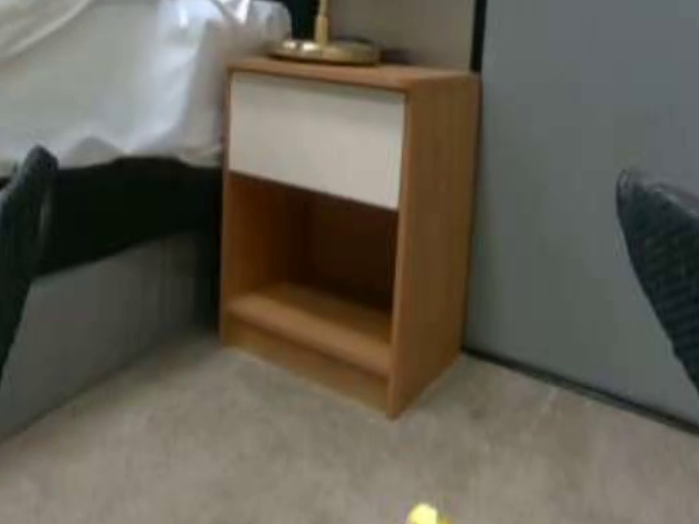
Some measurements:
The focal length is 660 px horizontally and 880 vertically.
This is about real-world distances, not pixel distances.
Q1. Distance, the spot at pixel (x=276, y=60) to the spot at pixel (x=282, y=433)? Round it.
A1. around 47 cm

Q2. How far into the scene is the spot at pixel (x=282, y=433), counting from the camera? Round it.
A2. around 104 cm

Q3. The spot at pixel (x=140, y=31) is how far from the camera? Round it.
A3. around 100 cm

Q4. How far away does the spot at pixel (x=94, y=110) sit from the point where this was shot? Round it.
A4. around 95 cm

